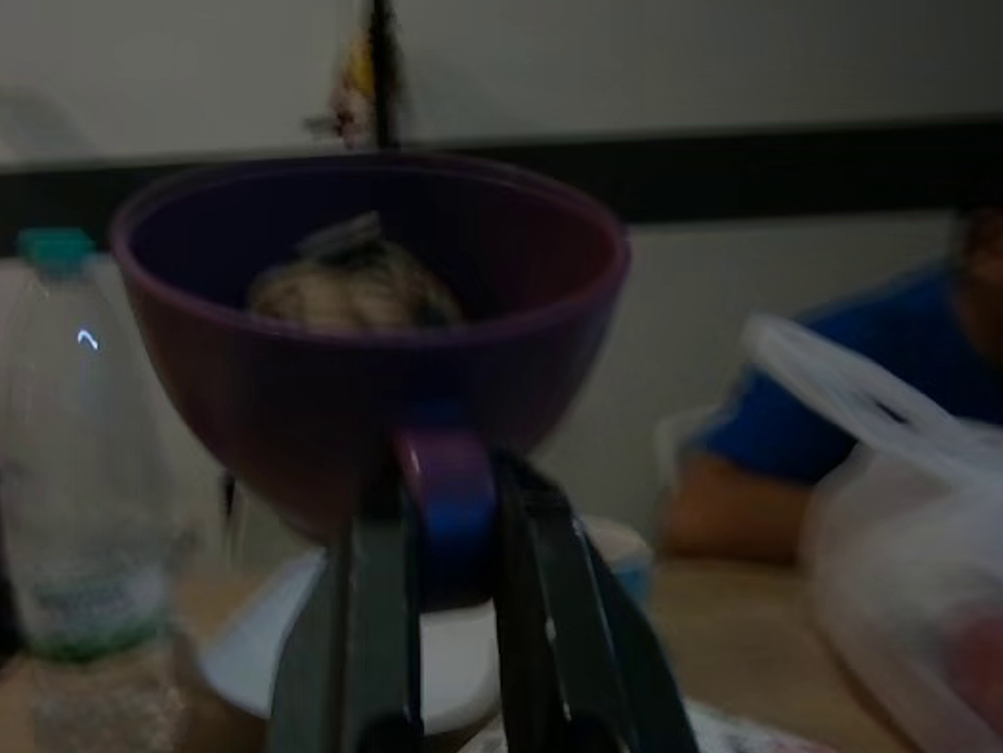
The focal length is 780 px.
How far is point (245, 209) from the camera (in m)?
0.187
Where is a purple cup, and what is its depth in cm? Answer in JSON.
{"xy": [365, 417], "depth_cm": 11.3}
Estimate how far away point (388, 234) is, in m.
0.196
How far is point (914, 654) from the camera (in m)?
0.378
